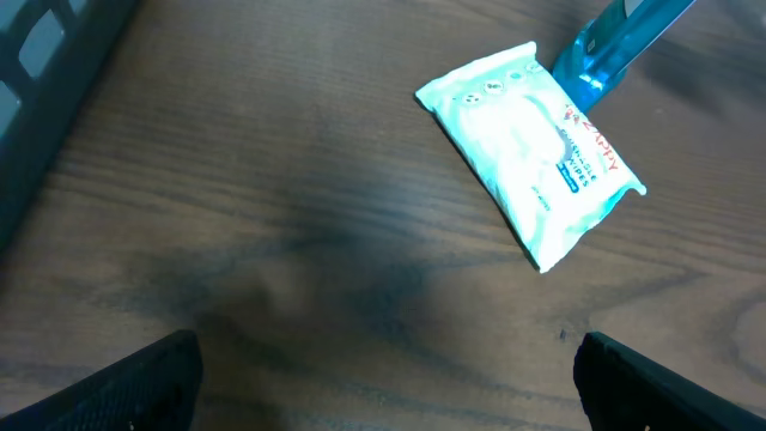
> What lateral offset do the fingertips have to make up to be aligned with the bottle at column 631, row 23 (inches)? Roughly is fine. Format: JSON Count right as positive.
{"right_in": 5}
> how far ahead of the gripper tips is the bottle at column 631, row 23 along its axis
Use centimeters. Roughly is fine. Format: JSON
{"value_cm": 17}
